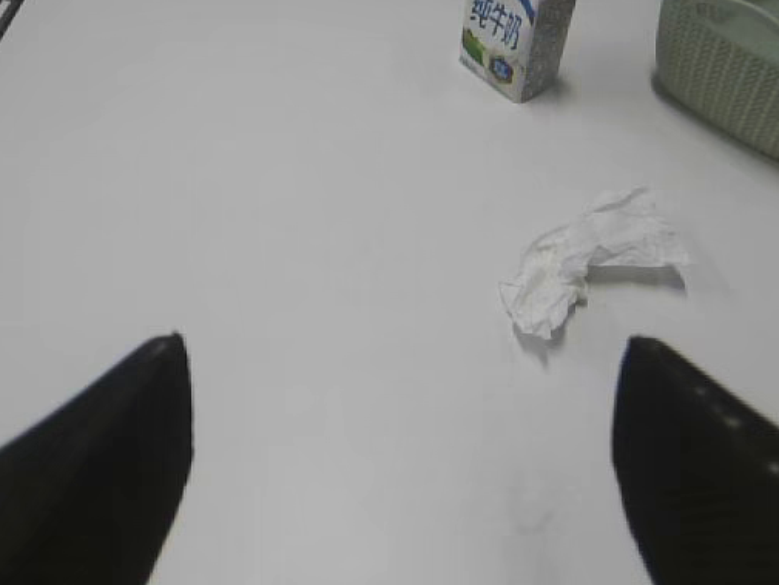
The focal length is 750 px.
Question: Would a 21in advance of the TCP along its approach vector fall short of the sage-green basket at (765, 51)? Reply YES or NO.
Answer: NO

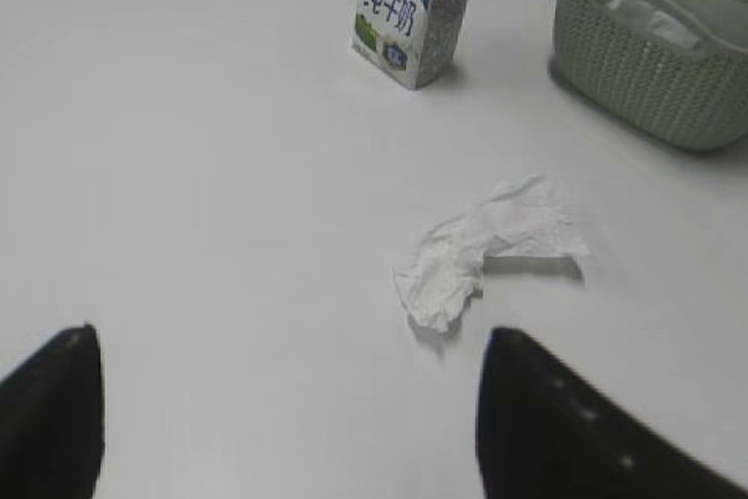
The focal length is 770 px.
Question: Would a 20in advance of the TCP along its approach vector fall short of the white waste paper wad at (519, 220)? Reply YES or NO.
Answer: NO

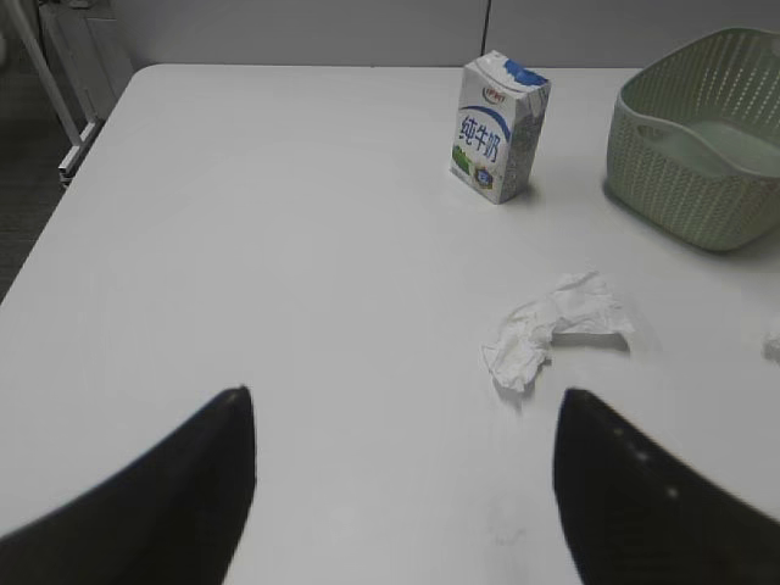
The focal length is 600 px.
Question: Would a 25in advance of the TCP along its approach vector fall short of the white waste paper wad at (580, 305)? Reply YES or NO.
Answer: NO

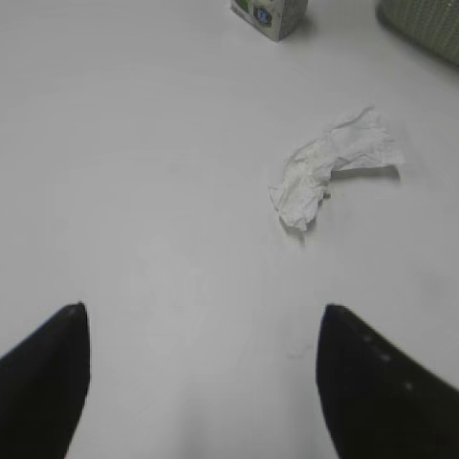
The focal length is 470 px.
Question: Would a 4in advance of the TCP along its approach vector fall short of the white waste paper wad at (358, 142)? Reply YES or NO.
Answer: YES

